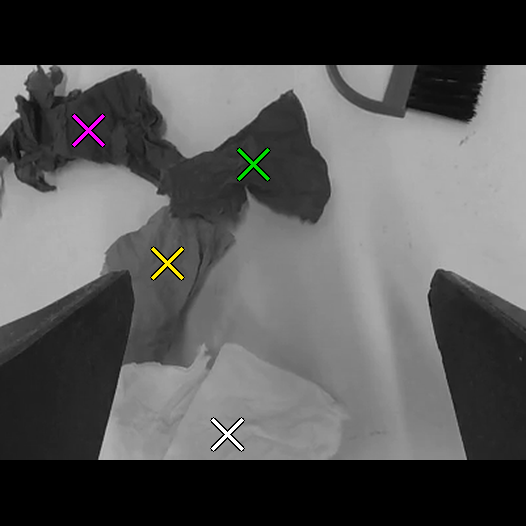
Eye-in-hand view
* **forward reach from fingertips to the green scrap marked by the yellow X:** 1.9 inches
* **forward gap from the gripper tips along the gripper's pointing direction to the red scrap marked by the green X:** 3.7 inches
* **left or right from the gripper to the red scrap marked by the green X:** left
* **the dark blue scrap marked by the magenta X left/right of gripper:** left
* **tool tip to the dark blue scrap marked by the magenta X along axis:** 5.2 inches
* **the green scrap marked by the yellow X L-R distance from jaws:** left 1.9 inches
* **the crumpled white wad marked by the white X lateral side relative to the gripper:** left
